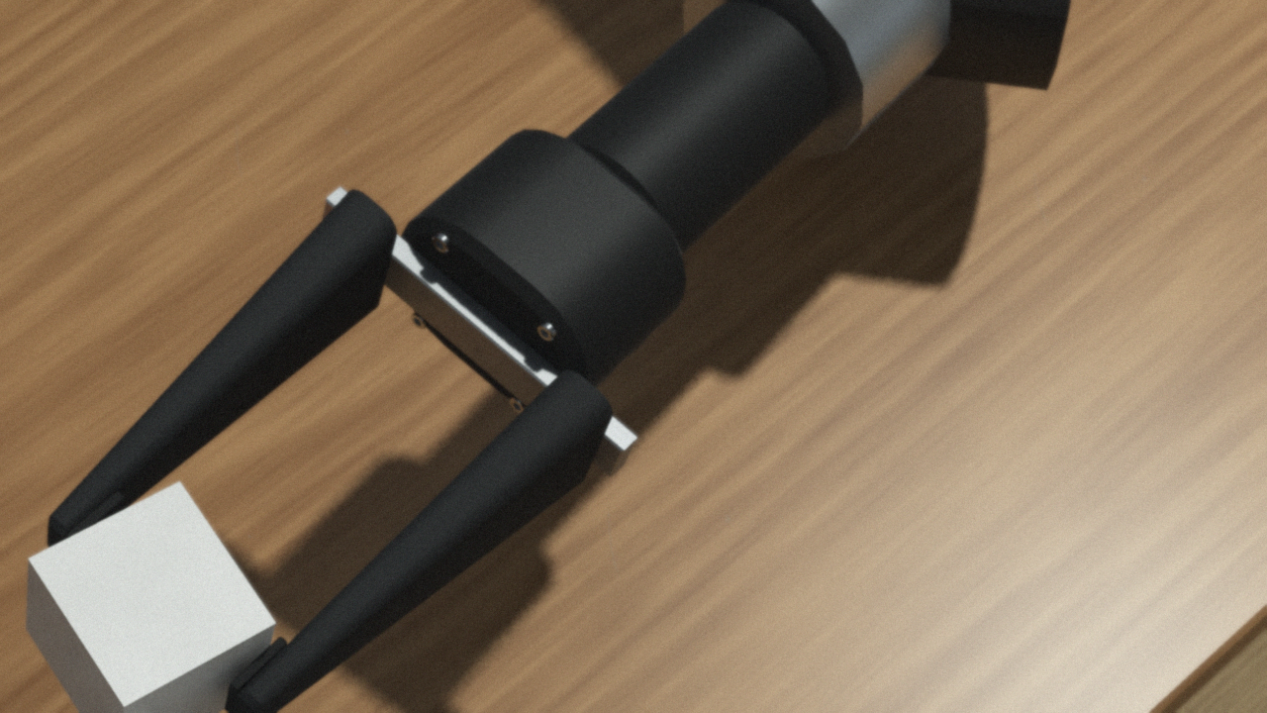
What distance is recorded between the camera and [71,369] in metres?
0.732

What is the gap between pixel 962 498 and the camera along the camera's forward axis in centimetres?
71.6

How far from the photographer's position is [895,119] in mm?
778

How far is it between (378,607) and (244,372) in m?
0.066

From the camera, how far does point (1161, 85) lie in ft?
2.579

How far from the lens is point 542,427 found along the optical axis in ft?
1.884

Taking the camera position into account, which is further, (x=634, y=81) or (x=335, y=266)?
(x=634, y=81)

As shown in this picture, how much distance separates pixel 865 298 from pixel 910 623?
106mm

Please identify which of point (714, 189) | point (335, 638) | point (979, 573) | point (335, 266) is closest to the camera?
point (335, 638)

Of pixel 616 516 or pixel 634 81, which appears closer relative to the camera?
pixel 634 81

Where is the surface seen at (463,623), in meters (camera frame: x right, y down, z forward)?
(-0.048, 0.075, 0.695)

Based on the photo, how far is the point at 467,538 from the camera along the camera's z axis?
0.565 m

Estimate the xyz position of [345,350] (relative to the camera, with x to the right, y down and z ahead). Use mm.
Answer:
(-86, -2, 736)

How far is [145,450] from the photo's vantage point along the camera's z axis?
55.9 cm

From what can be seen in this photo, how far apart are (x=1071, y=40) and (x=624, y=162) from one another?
235 mm

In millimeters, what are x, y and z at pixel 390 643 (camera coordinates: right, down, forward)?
(-68, 81, 692)

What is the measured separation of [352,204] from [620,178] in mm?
68

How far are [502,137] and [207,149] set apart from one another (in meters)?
0.092

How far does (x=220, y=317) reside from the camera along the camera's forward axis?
2.430ft

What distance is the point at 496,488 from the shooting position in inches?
22.30

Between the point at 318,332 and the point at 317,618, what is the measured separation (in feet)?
0.266

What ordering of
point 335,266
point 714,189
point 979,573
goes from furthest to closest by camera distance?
1. point 979,573
2. point 714,189
3. point 335,266

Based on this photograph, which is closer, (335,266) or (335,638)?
(335,638)
